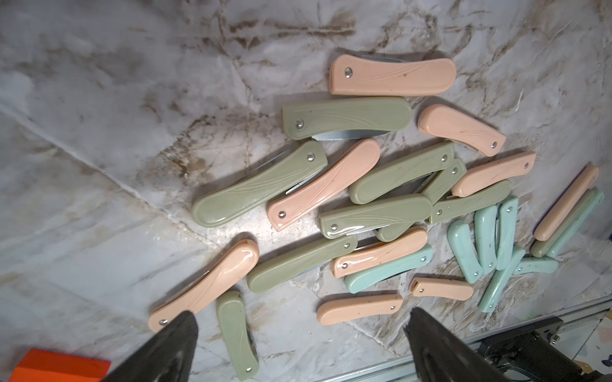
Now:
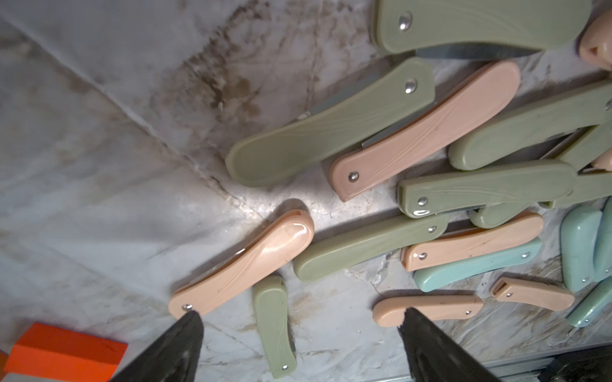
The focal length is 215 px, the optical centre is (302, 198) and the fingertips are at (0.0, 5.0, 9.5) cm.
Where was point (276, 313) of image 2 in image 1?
[235, 320]
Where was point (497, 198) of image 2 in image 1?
[384, 221]
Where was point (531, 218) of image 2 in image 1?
[417, 232]
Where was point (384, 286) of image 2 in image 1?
[323, 292]
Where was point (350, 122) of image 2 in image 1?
[274, 181]
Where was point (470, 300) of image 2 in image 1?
[393, 297]
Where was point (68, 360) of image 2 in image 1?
[60, 377]
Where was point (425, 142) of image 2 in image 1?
[327, 189]
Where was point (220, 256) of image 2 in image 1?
[189, 279]
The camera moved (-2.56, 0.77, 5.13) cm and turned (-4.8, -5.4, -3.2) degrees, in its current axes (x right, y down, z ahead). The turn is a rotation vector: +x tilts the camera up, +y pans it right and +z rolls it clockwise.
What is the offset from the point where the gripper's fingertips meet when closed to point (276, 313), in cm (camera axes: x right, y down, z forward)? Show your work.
In image 1: (235, 320)
Lens distortion: small
With the camera's turn undone = (235, 320) rotated by (4.8, 5.4, 3.2) degrees = (253, 292)
Disparity in x = 253 - 276 = -23 px
Pixels from centre = 253 - 302 = -49 px
Depth = (focal length × move right - pixels from centre × move ahead) / disparity = (215 × (-2.56) - (-49) × 5.13) / (-23) = (-550.4 - (-251.37)) / (-23) = -299.03 / (-23) = 13.0 cm
Right of the camera ≈ -1.6 cm
Down from the camera ≈ 6.5 cm
Offset = (right, down, depth) - fingertips = (-1.6, 6.5, 13.0) - (0.0, 5.0, 9.5) = (-1.6, 1.5, 3.5) cm
If I closed now, would that point be between the fingertips? no
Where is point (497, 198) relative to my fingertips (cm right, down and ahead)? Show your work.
In image 1: (384, 221)
Lens distortion: small
With the camera's turn undone = (384, 221) rotated by (4.8, 5.4, 3.2) degrees = (407, 209)
Disparity in x = 407 - 497 = -90 px
Pixels from centre = 407 - 302 = 105 px
Depth = (focal length × move right - pixels from centre × move ahead) / disparity = (215 × (-2.56) - 105 × 5.13) / (-90) = (-550.4 - 538.65) / (-90) = -1089.05 / (-90) = 12.1 cm
Right of the camera = (x - centre x) × depth / focal length = (497 - 302) × 12.1 / 215 = 11.0 cm
Down from the camera = (y - centre y) × depth / focal length = (198 - 198) × 12.1 / 215 = 0.0 cm
Offset = (right, down, depth) - fingertips = (11.0, 0.0, 12.1) - (0.0, 5.0, 9.5) = (11.0, -5.0, 2.6) cm
If I closed now, would that point be between the fingertips? no
